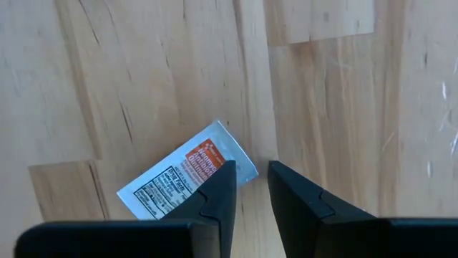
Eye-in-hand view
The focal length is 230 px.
the white packet horizontal side vs hand - left
distance camera to the white packet - 10.7 cm
tool-frame up/down offset to the white packet - 1.0 cm down
